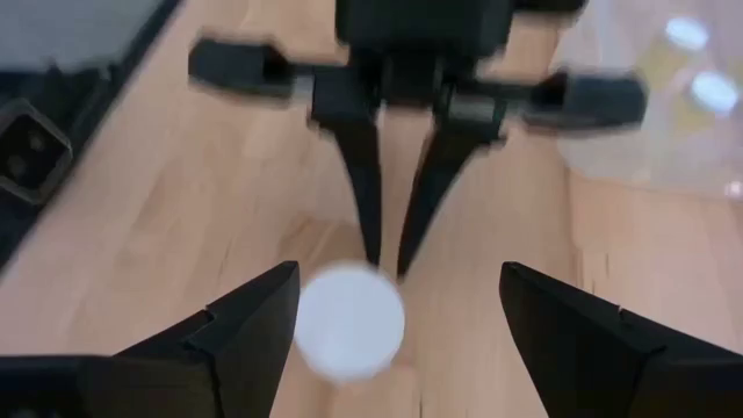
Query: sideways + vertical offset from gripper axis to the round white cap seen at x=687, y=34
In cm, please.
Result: right: 19.3 / up: 7.8
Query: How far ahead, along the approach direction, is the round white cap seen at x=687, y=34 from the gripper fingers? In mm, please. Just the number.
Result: 168
